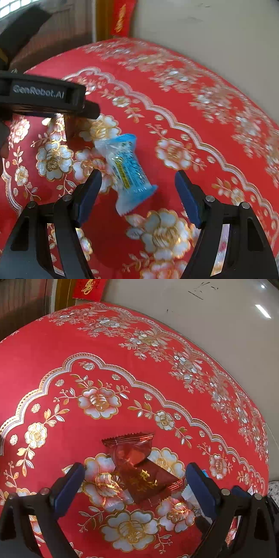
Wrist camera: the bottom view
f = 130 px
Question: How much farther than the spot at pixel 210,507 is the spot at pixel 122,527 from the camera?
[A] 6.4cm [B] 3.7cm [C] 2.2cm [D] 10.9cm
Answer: B

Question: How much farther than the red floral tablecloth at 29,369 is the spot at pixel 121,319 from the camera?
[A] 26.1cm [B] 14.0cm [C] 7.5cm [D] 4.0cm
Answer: B

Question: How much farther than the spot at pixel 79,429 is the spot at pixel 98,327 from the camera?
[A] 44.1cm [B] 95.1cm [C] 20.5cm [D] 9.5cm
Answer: D

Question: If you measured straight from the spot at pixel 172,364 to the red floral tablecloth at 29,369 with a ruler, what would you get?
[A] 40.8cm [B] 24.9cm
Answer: B

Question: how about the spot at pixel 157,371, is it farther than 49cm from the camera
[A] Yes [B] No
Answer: B

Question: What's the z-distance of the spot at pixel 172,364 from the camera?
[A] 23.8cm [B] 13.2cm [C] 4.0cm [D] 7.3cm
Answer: A

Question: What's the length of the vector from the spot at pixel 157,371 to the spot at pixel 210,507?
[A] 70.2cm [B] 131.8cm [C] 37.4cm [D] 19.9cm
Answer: D

